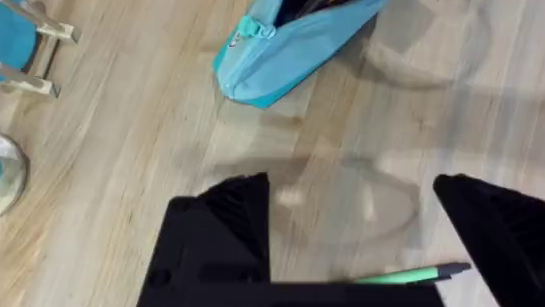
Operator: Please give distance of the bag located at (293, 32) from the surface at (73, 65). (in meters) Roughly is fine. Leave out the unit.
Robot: 0.26
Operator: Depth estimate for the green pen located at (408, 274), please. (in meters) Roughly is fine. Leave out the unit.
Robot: 0.36
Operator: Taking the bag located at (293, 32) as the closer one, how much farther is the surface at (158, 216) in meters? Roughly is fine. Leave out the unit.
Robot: 0.06
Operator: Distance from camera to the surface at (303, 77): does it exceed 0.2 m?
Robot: yes
